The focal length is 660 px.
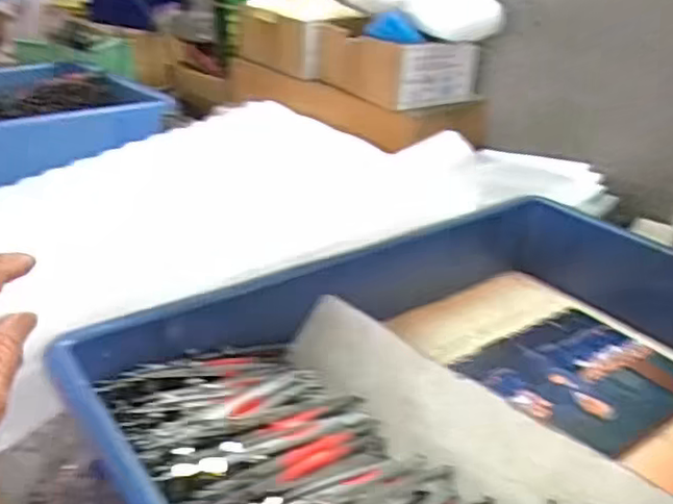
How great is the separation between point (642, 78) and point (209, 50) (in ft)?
1.980

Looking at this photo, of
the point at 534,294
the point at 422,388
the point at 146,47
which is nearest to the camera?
the point at 422,388

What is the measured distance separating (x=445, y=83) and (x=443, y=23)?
0.068 m

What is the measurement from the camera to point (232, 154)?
69.9 cm

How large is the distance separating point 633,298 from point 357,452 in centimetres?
31.9

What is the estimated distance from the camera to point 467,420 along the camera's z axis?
0.376 meters

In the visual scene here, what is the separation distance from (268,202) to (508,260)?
23.7 cm

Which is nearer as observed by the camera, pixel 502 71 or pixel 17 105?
pixel 502 71

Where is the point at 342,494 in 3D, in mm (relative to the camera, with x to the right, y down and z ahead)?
(3, 114, 312)

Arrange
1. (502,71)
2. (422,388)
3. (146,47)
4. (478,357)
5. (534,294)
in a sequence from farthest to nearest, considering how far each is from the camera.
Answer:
(146,47) → (502,71) → (534,294) → (478,357) → (422,388)

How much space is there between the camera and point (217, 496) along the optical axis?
0.954 feet

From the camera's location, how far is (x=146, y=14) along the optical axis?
43.55 inches

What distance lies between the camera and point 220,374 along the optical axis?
398 mm

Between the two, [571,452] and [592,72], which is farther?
[592,72]

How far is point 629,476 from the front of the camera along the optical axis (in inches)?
12.75

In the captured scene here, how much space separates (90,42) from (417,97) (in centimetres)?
51.8

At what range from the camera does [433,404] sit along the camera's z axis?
39.0 centimetres

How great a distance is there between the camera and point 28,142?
0.694m

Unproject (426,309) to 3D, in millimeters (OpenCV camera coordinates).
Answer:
(73, 47, 535)

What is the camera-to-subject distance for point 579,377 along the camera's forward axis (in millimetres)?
475

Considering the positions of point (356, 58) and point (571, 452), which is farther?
point (356, 58)

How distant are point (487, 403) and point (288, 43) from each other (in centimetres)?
58.2

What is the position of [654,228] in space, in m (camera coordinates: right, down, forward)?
(0.313, -0.023, 0.654)
